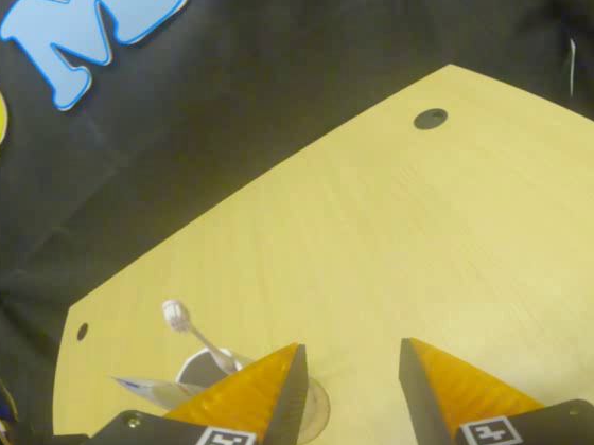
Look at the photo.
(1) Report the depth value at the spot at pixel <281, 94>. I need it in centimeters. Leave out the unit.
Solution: 52.3
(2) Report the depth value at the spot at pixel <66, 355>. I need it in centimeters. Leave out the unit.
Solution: 67.2
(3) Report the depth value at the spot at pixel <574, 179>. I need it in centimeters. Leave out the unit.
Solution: 24.8
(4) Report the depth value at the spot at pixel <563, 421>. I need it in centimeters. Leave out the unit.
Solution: 5.5
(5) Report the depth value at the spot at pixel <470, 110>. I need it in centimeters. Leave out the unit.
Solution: 40.2
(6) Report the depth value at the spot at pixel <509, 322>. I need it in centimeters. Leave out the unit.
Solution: 21.6
